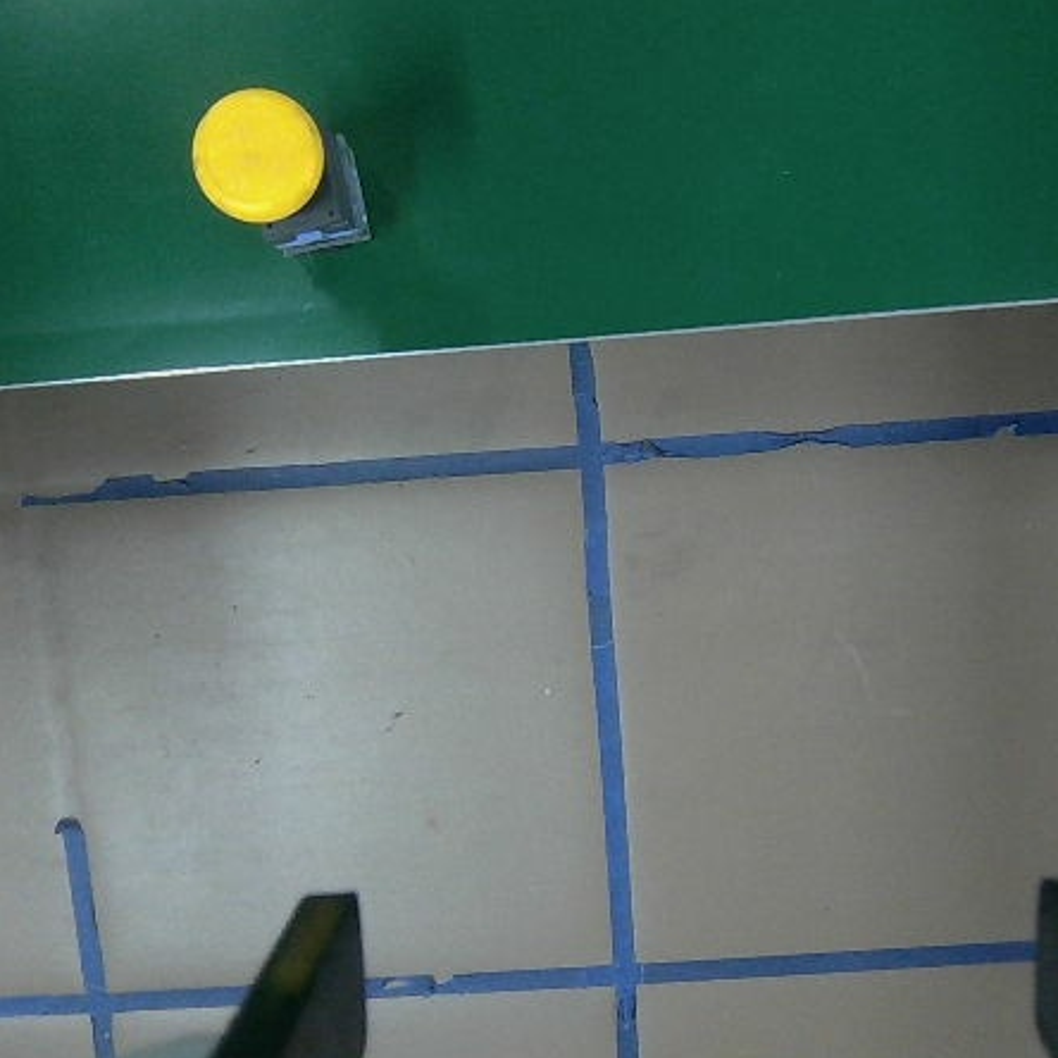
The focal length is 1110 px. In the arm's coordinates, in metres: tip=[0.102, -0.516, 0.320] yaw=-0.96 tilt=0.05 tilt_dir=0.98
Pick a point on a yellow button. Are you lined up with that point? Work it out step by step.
Yellow button: pixel (258, 146)
Where the gripper would land: (654, 594)
Offset right in the image ≈ -0.123 m
Offset up in the image ≈ 0.163 m
Image right, in the arm's axes = (cos(yaw), sin(yaw)) = (cos(-0.96), sin(-0.96)) = (0.574, -0.819)
Image up, in the arm's axes = (-sin(yaw), cos(yaw)) = (0.819, 0.574)
Move = offset right × image right + offset up × image up = -0.123 × (0.574, -0.819) + 0.163 × (0.819, 0.574) = (0.063, 0.194) m
Target = tip + move = (0.102, -0.516) + (0.063, 0.194) = (0.165, -0.322) m
Length of the move = √(0.063² + 0.194²) = 0.204 m
Lined up (within 0.02 m)? 0.204 ≥ 0.02, so no
